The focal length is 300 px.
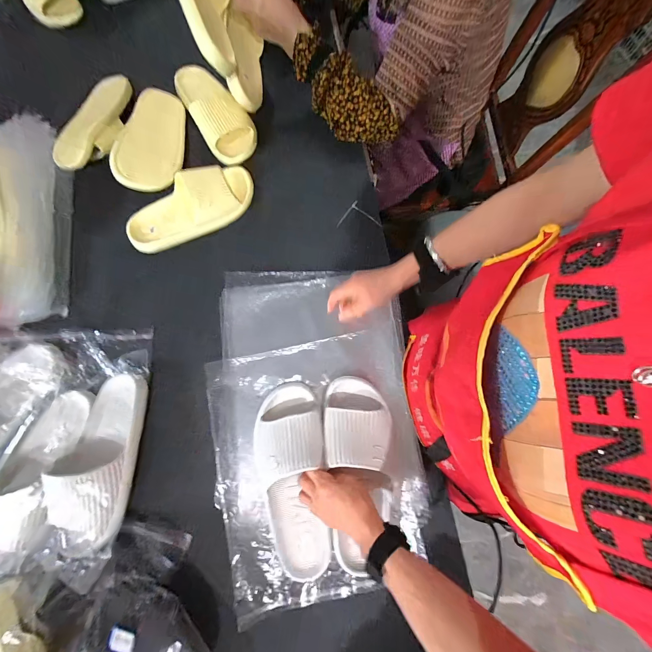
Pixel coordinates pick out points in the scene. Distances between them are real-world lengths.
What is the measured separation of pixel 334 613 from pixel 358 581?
67 mm

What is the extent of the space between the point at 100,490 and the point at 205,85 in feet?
2.554

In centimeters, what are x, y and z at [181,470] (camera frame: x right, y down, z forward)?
(-23.9, 23.9, 49.8)

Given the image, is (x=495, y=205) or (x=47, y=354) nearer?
(x=495, y=205)

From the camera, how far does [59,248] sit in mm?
583

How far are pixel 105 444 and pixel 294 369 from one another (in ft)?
1.046

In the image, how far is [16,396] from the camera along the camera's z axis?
1.586ft

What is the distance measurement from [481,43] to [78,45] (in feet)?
3.314

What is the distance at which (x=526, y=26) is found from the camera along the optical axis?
0.788m

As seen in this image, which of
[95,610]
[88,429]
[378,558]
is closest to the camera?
[378,558]

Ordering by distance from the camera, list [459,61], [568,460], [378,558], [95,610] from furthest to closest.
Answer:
[459,61], [95,610], [378,558], [568,460]

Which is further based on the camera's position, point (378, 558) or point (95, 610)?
point (95, 610)

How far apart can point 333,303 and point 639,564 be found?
42.0cm

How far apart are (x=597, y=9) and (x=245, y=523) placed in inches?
48.84

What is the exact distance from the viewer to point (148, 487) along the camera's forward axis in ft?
1.533

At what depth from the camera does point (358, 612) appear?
0.460 m

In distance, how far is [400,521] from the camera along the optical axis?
1.497ft

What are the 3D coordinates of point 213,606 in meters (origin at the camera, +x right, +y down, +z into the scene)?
(-0.161, 0.402, 0.432)

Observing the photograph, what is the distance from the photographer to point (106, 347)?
0.532m

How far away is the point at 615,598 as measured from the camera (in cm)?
14.4

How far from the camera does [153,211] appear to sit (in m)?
0.577

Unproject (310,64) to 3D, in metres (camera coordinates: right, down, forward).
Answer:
(-0.030, -0.492, 0.567)

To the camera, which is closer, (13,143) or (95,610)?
(95,610)
